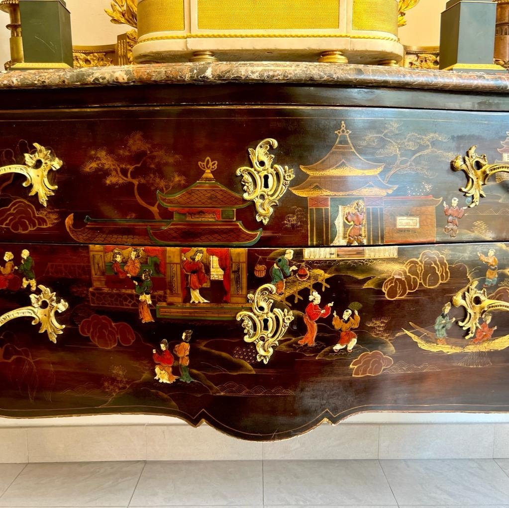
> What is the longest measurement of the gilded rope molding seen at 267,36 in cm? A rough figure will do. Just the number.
40
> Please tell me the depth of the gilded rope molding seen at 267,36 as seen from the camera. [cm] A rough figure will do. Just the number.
116
